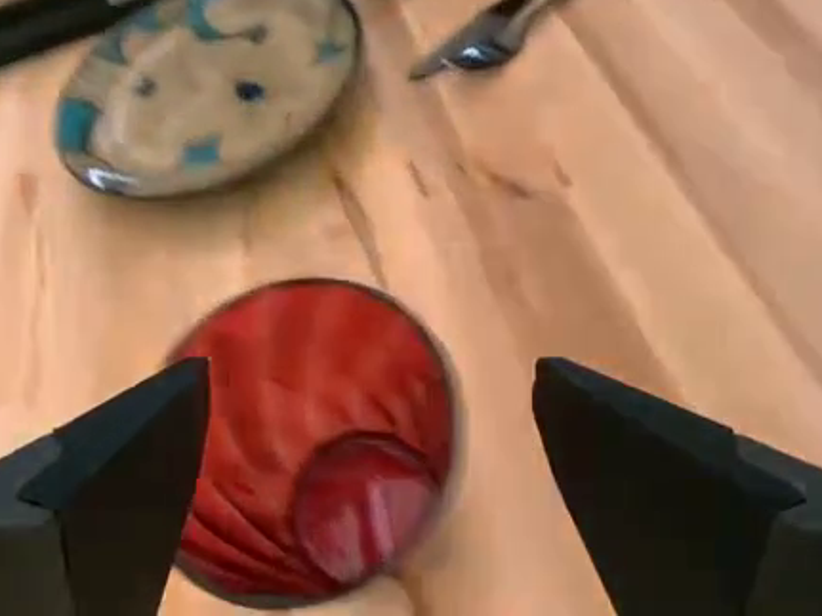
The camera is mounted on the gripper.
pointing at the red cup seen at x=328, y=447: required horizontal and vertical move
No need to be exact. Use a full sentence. For the TCP to aim directly at the red cup seen at x=328, y=447, the required in-plane correction is 1 cm to the left and 4 cm down.
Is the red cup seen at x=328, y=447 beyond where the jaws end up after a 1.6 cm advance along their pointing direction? Yes.
